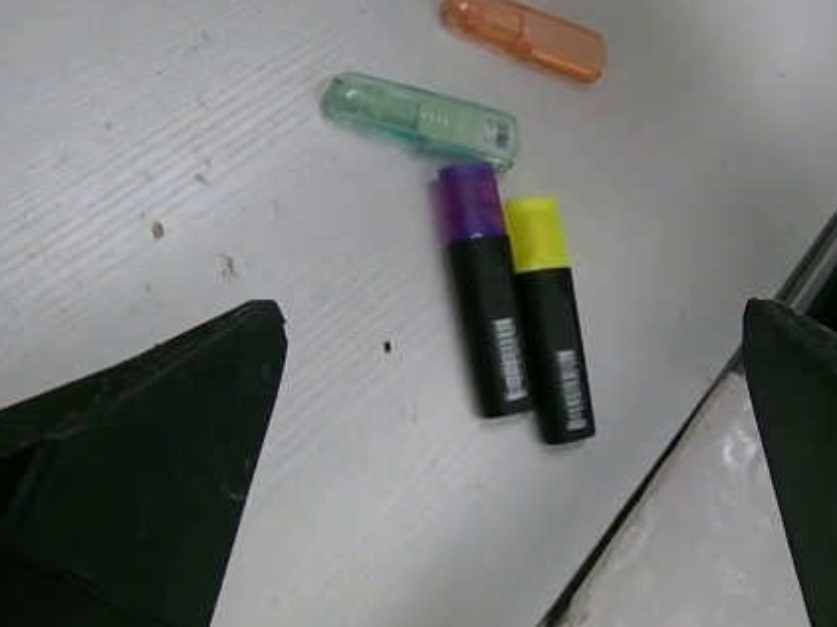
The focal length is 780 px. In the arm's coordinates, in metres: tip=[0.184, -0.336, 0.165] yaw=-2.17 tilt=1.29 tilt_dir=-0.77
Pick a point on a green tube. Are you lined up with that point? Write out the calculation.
Green tube: at (441, 125)
Spot straight below the gripper: (295, 409)
Gap right in the picture ≈ 0.045 m
Gap up in the picture ≈ 0.118 m
Picture right, in the arm's axes = (cos(yaw), sin(yaw)) = (cos(-2.17), sin(-2.17)) = (-0.564, -0.826)
Picture up, in the arm's axes = (-sin(yaw), cos(yaw)) = (0.826, -0.564)
Move = gap right * picture right + gap up * picture up = 0.045 * (-0.564, -0.826) + 0.118 * (0.826, -0.564) = (0.072, -0.104) m
Target = tip + move = (0.184, -0.336) + (0.072, -0.104) = (0.256, -0.440) m
Distance to move = sqrt(0.072^2 + (-0.104)^2) = 0.126 m
Lined up (within 0.02 m)? 0.126 >= 0.02, so no
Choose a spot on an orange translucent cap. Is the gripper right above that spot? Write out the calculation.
Orange translucent cap: at (552, 42)
Spot straight below the gripper: (295, 409)
Gap right in the picture ≈ 0.100 m
Gap up in the picture ≈ 0.176 m
Picture right, in the arm's axes = (cos(yaw), sin(yaw)) = (cos(-2.17), sin(-2.17)) = (-0.564, -0.826)
Picture up, in the arm's axes = (-sin(yaw), cos(yaw)) = (0.826, -0.564)
Move = gap right * picture right + gap up * picture up = 0.100 * (-0.564, -0.826) + 0.176 * (0.826, -0.564) = (0.089, -0.182) m
Target = tip + move = (0.184, -0.336) + (0.089, -0.182) = (0.273, -0.518) m
Distance to move = sqrt(0.089^2 + (-0.182)^2) = 0.203 m
Lined up (within 0.02 m)? 0.203 >= 0.02, so no
